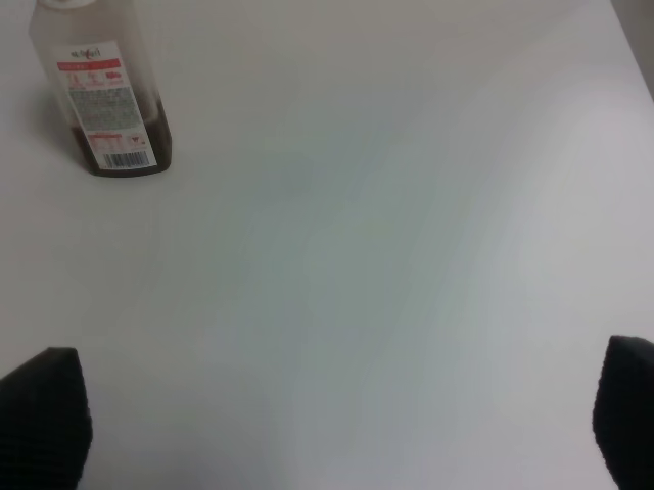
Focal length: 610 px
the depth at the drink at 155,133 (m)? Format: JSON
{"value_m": 0.43}

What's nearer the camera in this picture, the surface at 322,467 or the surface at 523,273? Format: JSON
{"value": "surface at 322,467"}

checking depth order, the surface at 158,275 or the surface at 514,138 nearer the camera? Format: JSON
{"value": "surface at 158,275"}

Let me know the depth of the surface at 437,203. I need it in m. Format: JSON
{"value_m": 0.44}

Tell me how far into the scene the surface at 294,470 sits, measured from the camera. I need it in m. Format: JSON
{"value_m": 0.32}

